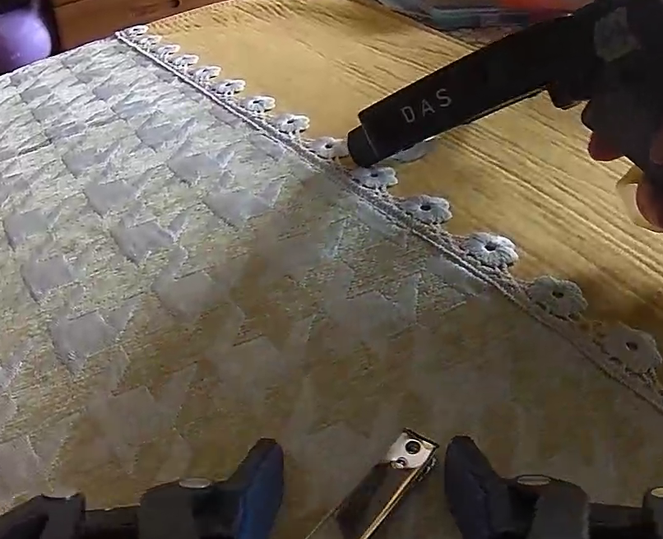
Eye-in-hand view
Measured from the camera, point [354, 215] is 10.2 inches away.
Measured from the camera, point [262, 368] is 7.7 inches away.
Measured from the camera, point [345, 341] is 8.0 inches away.
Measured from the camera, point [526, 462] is 6.4 inches away.
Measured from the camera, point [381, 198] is 10.5 inches away.
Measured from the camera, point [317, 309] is 8.5 inches away.
